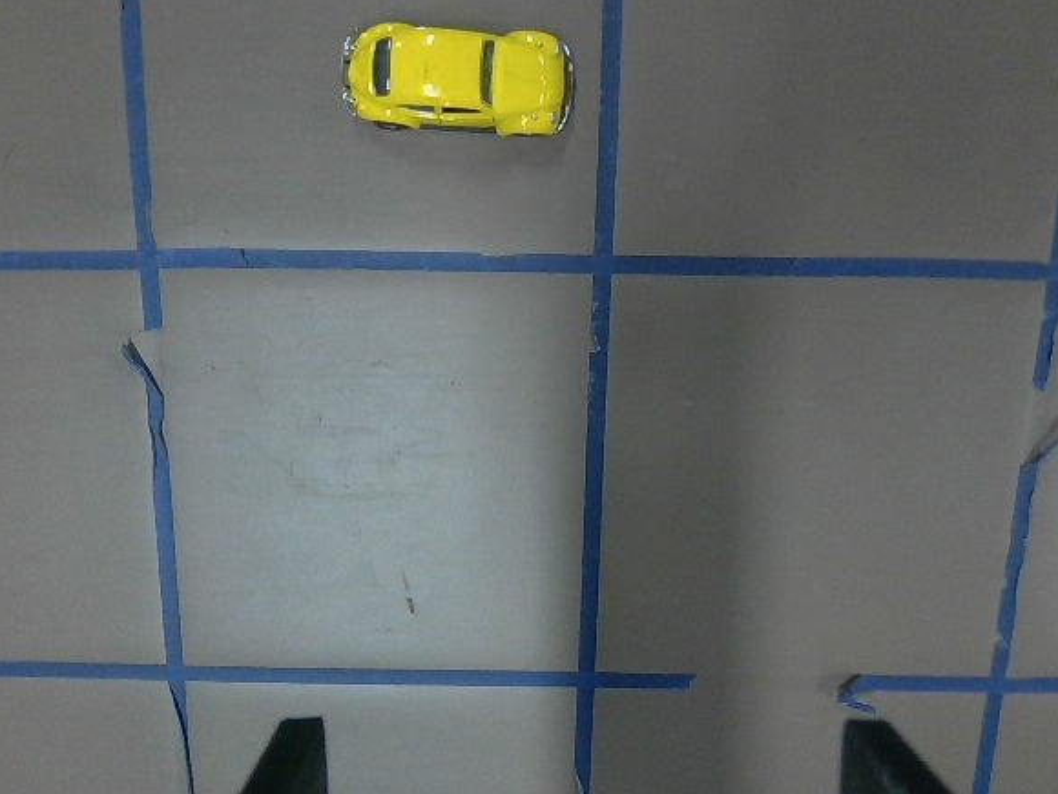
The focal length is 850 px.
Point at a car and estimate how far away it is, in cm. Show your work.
Location: (456, 81)
Edge pixels: (344, 73), (572, 86)
Apparent size = √((572 - 344)² + (86 - 73)²) = 228 px
Real size ≈ 11.2 cm
Distance from the camera = focal length × real size / apparent size = 850 × 11.2 / 228 = 41.8 cm
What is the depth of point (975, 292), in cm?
45.1
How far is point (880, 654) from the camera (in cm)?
49.5
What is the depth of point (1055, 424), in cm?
46.6
